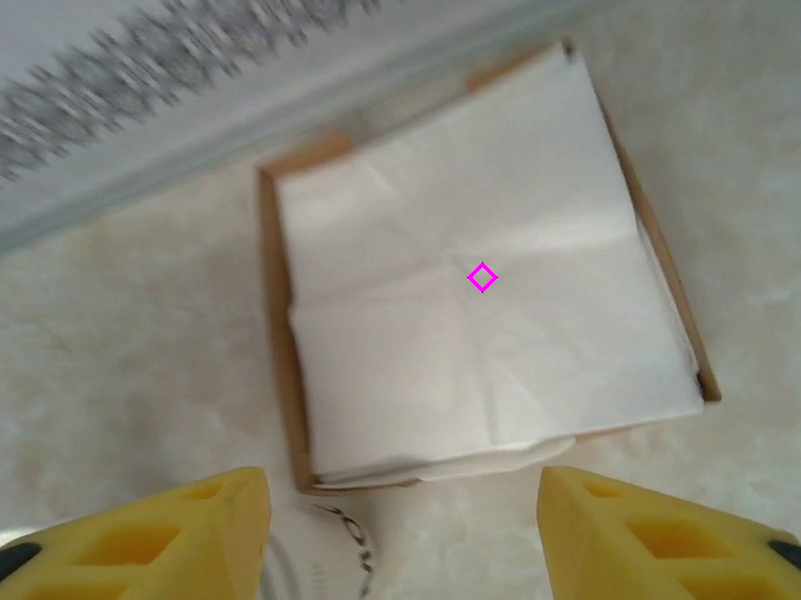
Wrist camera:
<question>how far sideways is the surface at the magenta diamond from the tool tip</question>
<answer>Estimate: 44 millimetres to the right.</answer>
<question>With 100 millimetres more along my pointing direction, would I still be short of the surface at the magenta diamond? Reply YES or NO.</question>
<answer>YES</answer>
